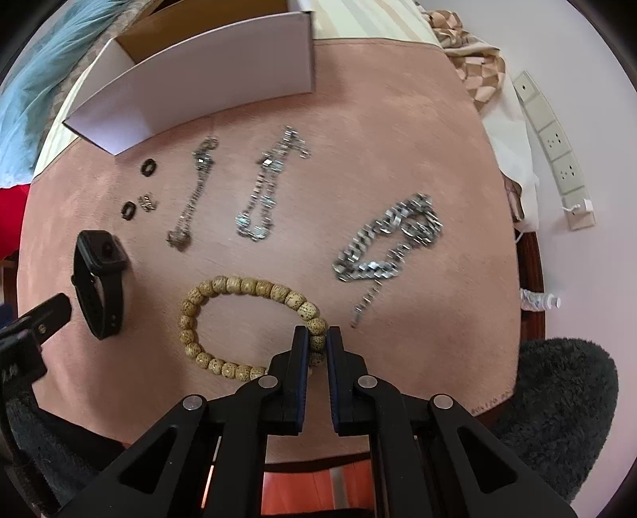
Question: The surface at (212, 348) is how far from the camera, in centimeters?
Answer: 13.0cm

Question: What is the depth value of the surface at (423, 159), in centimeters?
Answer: 13.6cm

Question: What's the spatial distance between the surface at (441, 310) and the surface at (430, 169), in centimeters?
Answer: 8.8cm

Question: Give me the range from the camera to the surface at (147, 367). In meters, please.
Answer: 0.129m

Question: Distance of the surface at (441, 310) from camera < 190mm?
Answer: Yes

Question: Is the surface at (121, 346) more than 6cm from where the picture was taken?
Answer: Yes

